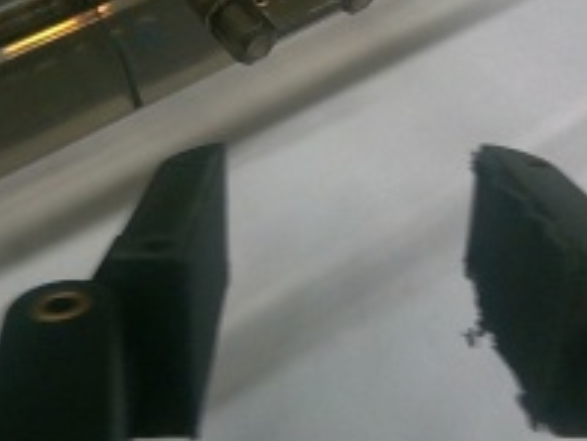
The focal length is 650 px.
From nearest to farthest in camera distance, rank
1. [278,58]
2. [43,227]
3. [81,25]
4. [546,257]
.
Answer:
1. [546,257]
2. [81,25]
3. [43,227]
4. [278,58]

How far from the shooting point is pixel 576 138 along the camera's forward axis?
211 millimetres

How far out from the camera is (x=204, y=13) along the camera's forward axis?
0.128 metres

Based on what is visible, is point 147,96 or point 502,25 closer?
point 147,96

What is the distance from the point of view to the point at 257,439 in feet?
0.551

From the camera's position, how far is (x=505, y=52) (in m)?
0.231

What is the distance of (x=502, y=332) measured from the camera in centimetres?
9.5

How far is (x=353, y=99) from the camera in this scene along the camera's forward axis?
223 millimetres

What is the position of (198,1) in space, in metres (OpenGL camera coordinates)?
(-0.019, 0.043, -0.125)

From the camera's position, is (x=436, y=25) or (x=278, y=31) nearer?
(x=278, y=31)

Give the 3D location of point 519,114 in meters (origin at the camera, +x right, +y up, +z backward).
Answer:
(0.077, 0.036, -0.217)

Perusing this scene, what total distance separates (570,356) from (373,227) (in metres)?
0.120

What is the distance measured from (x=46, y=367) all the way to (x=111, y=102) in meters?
0.082

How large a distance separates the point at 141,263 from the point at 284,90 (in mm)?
159

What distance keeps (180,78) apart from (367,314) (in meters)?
0.086

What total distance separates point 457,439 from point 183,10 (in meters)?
0.122

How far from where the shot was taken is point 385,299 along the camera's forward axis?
0.185 m

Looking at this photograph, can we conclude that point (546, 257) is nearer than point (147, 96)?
Yes

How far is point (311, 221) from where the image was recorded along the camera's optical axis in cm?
19.9

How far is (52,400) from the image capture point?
0.059 m

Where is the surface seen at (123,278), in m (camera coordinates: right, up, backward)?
(-0.020, -0.007, -0.076)

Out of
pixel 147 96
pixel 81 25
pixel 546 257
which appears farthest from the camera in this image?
pixel 147 96

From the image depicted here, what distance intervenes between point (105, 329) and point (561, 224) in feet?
0.179
